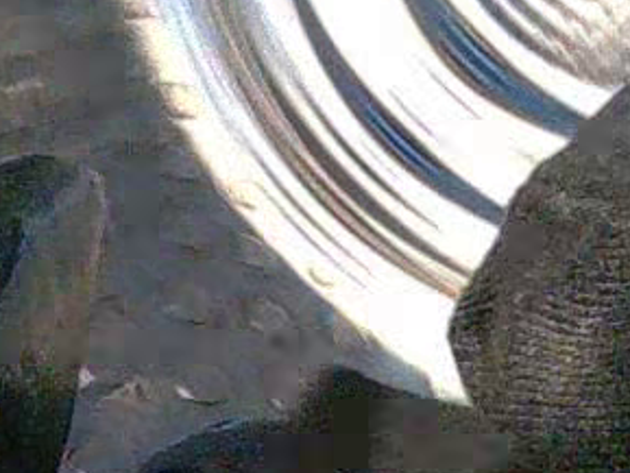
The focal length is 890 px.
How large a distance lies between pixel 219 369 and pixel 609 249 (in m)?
0.363

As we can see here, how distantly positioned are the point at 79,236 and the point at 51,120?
0.374m

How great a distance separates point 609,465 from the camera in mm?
75

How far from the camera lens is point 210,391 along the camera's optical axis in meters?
0.420

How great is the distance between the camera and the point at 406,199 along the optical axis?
1.669 ft

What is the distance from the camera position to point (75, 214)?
85 mm

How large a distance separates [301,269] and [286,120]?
3.46 inches

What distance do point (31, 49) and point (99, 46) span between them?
0.042 metres

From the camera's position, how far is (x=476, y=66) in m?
0.499

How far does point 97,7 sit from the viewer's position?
1.567ft

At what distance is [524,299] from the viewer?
0.085 meters

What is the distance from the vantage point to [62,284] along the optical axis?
8.0 cm

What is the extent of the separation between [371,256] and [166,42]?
170 mm

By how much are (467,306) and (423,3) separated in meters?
0.428

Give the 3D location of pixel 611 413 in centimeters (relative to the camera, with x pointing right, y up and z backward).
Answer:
(2.5, -1.5, -7.5)

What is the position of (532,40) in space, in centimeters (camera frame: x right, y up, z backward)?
(11.8, 10.8, -48.5)

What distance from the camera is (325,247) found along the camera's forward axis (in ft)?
1.640

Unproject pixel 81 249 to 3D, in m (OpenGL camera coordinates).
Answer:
(-0.023, -0.001, -0.087)
